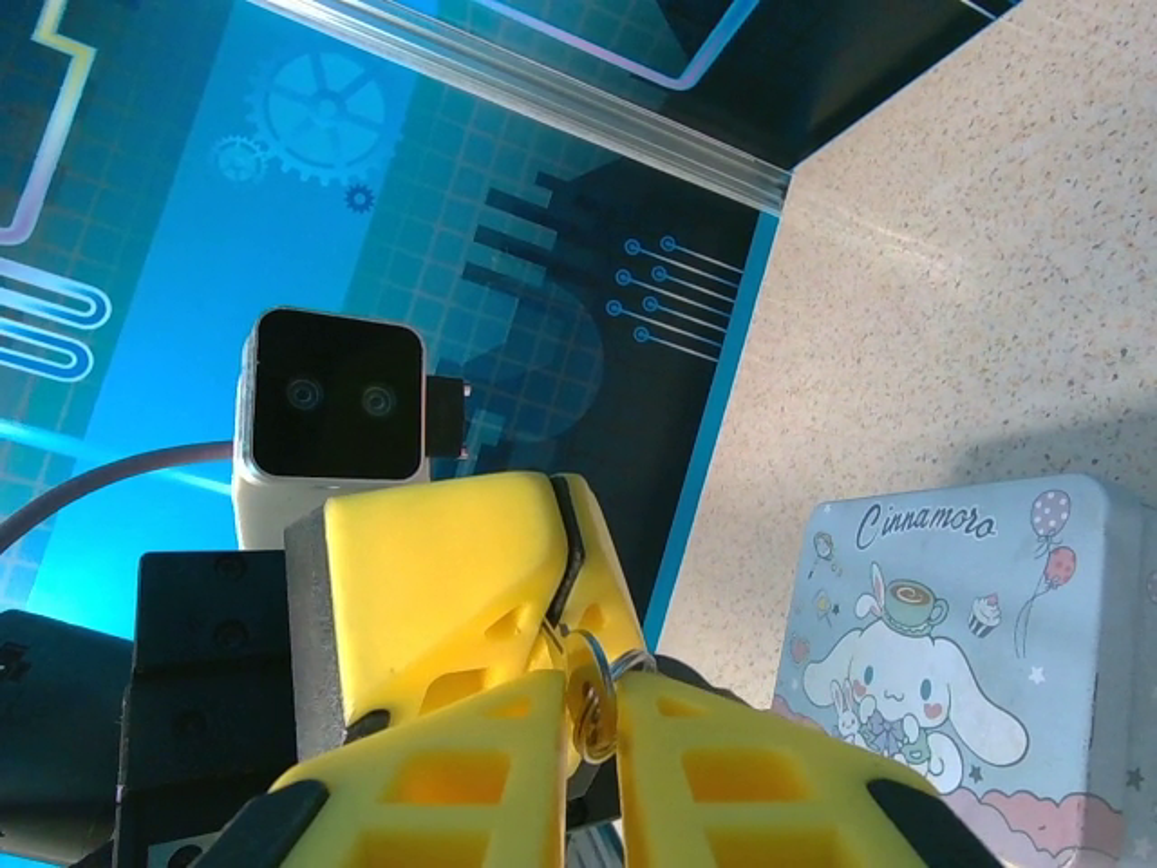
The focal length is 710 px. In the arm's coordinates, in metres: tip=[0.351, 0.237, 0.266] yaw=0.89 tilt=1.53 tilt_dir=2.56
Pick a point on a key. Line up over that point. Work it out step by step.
Key: pixel (584, 709)
Where the gripper would land: right of the picture
Gap right in the picture ≈ 0.006 m (measured in the arm's xy plane; from this camera angle, the point appears left of the landing spot)
Gap up in the picture ≈ -0.007 m
Picture right, in the arm's axes = (cos(yaw), sin(yaw)) = (cos(0.89), sin(0.89)) = (0.629, 0.777)
Picture up, in the arm's axes = (-sin(yaw), cos(yaw)) = (-0.777, 0.629)
Move = gap right × picture right + gap up × picture up = 0.006 × (0.629, 0.777) + (-0.007) × (-0.777, 0.629) = (0.009, 0.000) m
New position = tip + move = (0.351, 0.237) + (0.009, 0.000) = (0.360, 0.237) m
Length of the move = √(0.009² + 0.000²) = 0.009 m
Already lined up (within 0.02 m)? 0.009 < 0.02, so yes
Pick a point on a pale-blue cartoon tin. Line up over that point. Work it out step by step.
Pale-blue cartoon tin: pixel (957, 632)
Where the gripper would land: right of the picture
Gap right in the picture ≈ -0.063 m
Gap up in the picture ≈ 0.129 m
Picture right, in the arm's axes = (cos(yaw), sin(yaw)) = (cos(0.89), sin(0.89)) = (0.629, 0.777)
Picture up, in the arm's axes = (-sin(yaw), cos(yaw)) = (-0.777, 0.629)
Move = gap right × picture right + gap up × picture up = -0.063 × (0.629, 0.777) + 0.129 × (-0.777, 0.629) = (-0.140, 0.032) m
New position = tip + move = (0.351, 0.237) + (-0.140, 0.032) = (0.211, 0.269) m
Length of the move = √((-0.140)² + 0.032²) = 0.144 m
Already lined up (within 0.02 m)? 0.144 ≥ 0.02, so no
